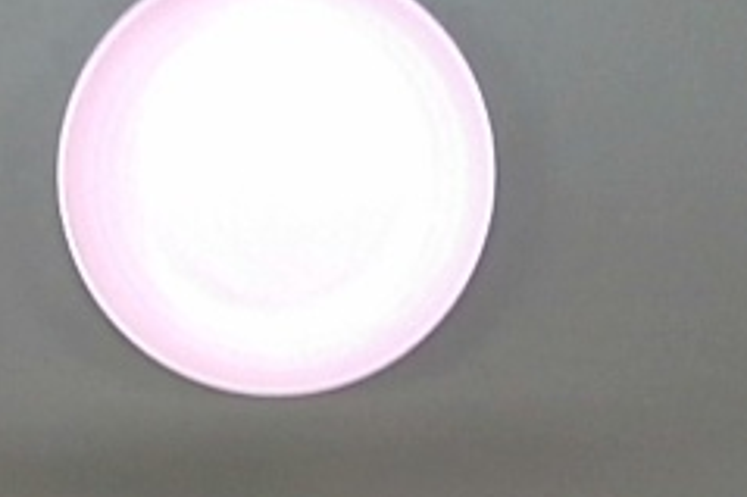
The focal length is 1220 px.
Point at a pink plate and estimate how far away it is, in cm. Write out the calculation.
Pixel: (273, 173)
Edge pixels: (57, 171), (495, 171)
Span in pixels = 495 − 57 = 438 px
Actual span ≈ 19.8 cm
Distance = focal length × actual span / span in pixels = 1220 × 19.8 / 438 = 55.2 cm
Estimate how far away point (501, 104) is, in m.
0.565
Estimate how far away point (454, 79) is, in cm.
54.2
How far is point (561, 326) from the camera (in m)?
0.578
